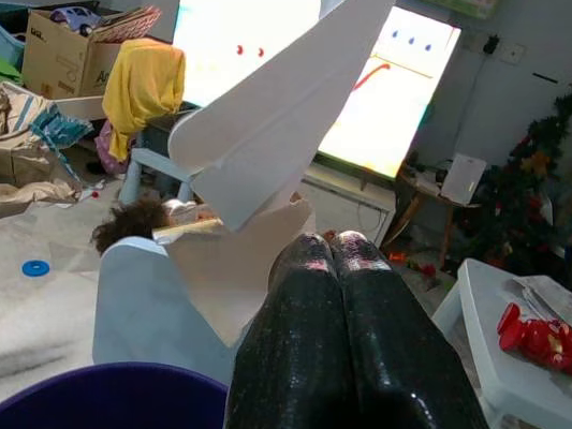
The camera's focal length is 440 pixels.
[INFO] the surface at (1, 345) depth (from camera): 998 millimeters.
[INFO] the surface at (538, 279) depth (from camera): 1091 millimeters.
[INFO] the surface at (118, 67) depth (from camera): 1379 millimeters.
[INFO] the surface at (365, 333) depth (from camera): 61 millimeters.
